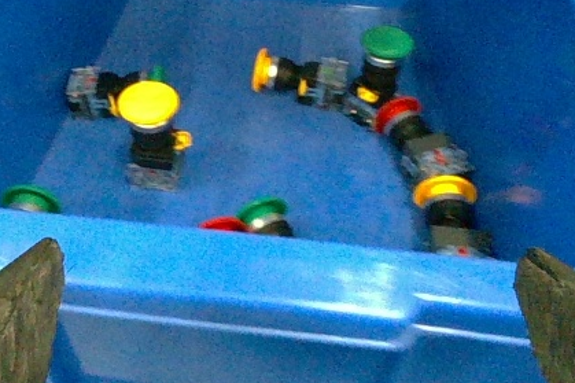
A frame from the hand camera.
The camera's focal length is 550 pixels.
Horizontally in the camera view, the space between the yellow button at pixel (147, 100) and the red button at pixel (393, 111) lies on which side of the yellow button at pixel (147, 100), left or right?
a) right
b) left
a
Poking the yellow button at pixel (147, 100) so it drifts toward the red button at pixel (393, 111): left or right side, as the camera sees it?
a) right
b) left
b
